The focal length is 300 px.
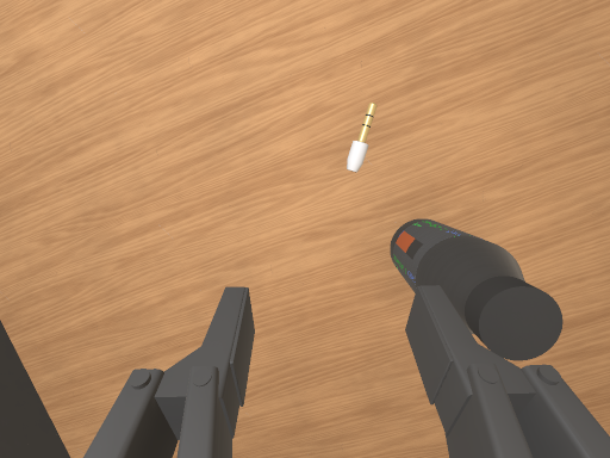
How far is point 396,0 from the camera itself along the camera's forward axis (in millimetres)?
222

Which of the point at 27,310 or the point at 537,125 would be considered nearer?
the point at 537,125

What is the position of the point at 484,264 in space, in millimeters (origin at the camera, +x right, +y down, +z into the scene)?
(81, 16, 137)

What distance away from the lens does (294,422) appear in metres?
0.282

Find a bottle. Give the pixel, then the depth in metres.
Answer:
[479,288], 0.125 metres

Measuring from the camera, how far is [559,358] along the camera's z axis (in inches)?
9.83

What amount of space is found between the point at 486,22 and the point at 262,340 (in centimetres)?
30.6

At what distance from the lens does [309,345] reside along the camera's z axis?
0.269 metres

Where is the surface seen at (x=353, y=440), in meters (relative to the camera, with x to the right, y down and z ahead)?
(0.044, 0.194, 0.279)

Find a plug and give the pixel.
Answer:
(360, 147)

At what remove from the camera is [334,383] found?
27.2cm

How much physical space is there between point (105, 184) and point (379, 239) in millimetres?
240

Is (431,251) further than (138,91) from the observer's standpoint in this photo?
No

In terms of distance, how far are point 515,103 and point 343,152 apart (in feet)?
0.427

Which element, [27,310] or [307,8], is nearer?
[307,8]

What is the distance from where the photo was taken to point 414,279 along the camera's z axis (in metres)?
0.174

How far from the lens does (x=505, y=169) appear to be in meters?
0.232

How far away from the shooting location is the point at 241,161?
250mm

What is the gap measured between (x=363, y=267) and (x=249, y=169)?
12.5cm
